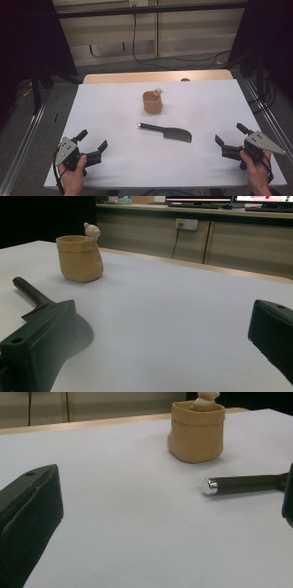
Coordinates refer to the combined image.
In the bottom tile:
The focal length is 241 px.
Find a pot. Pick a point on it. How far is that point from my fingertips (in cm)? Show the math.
Where the fingertips would meet: at (168, 474), depth ≈ 11.4 cm
Pot: at (197, 431), depth ≈ 32.7 cm
Forward = object depth - fingertip depth = 32.7 - 11.4 = 21.3 cm
Right of the fingertips ≈ 5.7 cm
Down from the fingertips ≈ -4.5 cm
Distance = √(forward² + right² + down²) = √(21.3² + 5.7² + (-4.5)²) = 22.5 cm
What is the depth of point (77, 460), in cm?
33.4
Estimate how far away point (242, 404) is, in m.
1.311
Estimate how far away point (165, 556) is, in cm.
19.8
